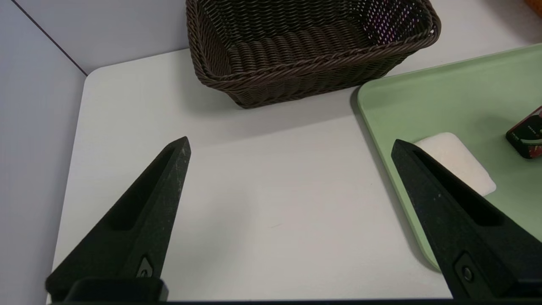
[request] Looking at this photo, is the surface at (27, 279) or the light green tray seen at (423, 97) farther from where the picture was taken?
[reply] The light green tray seen at (423, 97).
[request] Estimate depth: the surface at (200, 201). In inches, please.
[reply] 13.8 in.
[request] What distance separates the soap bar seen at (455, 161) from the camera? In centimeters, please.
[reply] 31.1 cm.
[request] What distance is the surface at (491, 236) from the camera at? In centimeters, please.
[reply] 7.2 cm.
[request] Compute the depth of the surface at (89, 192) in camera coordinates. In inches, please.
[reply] 14.8 in.
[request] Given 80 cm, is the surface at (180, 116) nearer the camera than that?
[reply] Yes.
